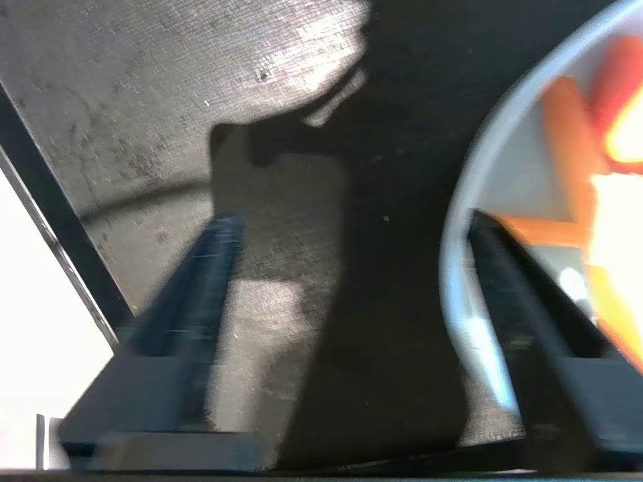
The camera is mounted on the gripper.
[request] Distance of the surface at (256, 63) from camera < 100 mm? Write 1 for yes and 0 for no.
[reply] 0
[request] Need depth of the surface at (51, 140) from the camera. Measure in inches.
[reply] Approx. 5.9 in.
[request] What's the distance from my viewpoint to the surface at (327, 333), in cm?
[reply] Approx. 17.8 cm.
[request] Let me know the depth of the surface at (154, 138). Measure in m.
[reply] Approx. 0.148 m.
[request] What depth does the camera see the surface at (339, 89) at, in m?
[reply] Approx. 0.137 m.
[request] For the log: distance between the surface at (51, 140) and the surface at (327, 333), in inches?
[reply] Approx. 4.9 in.
